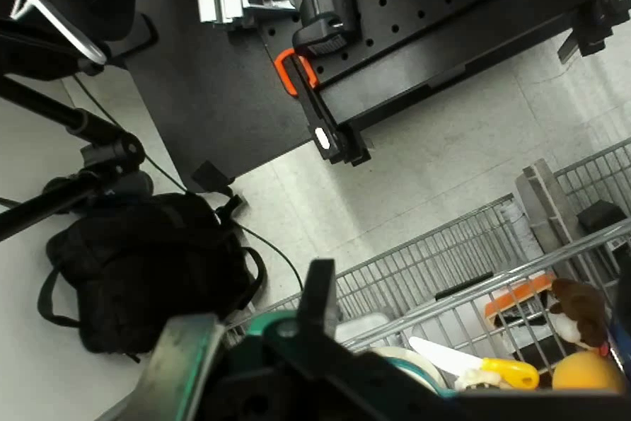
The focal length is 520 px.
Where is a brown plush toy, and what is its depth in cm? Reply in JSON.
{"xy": [580, 299], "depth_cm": 46.9}
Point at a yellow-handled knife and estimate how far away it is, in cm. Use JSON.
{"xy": [454, 361], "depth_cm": 52.0}
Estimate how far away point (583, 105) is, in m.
1.15
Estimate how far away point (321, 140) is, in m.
0.44
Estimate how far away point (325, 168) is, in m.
1.27
